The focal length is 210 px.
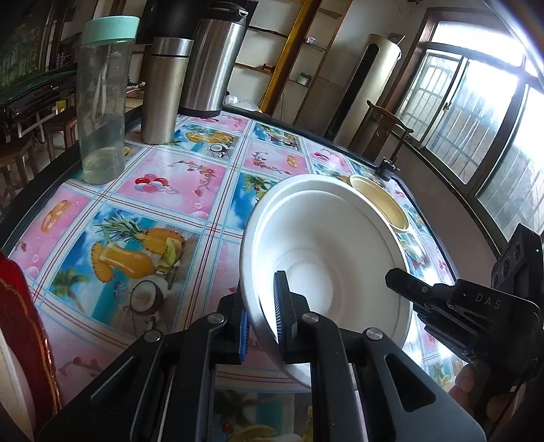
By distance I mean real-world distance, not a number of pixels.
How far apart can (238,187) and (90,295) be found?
0.752ft

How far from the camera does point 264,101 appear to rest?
2.038 metres

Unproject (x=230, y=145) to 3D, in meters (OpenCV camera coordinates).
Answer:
(-0.059, -0.147, 0.379)

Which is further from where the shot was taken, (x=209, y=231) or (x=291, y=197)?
(x=209, y=231)

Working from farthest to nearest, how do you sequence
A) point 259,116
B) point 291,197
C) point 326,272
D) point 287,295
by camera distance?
point 259,116 → point 326,272 → point 291,197 → point 287,295

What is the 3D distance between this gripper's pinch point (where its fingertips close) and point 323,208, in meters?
0.079

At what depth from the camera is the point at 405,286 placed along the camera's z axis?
0.129 metres

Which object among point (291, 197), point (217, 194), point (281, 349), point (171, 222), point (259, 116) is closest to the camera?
point (281, 349)

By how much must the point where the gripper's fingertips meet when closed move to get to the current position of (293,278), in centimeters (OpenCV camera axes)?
(2.6, 0.9, 3.0)

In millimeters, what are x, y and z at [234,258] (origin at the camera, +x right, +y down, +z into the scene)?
(-26, 36, 207)

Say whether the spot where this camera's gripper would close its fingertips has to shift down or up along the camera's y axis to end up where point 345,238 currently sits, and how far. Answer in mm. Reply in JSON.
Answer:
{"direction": "up", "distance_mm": 21}

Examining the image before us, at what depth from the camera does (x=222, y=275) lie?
0.622ft

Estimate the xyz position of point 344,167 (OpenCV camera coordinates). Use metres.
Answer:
(0.221, -0.148, 0.511)

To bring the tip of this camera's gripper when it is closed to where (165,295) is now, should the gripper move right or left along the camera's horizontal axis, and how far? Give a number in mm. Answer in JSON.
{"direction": "left", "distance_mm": 80}

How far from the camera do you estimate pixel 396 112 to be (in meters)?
1.617

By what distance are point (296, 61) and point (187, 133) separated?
204.2 centimetres

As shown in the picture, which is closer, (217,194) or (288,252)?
(288,252)

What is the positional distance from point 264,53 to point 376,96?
123.9 centimetres

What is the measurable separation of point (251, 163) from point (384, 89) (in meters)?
2.121

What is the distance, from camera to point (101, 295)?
13.0 cm

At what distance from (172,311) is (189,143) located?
0.291 m

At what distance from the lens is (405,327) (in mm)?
116

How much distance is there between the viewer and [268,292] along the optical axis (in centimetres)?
13.8

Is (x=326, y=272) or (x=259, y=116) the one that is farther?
(x=259, y=116)

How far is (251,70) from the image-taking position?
6.024 ft

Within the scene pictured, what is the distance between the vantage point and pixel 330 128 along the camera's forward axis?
1903 millimetres

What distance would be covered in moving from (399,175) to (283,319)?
70.48 inches
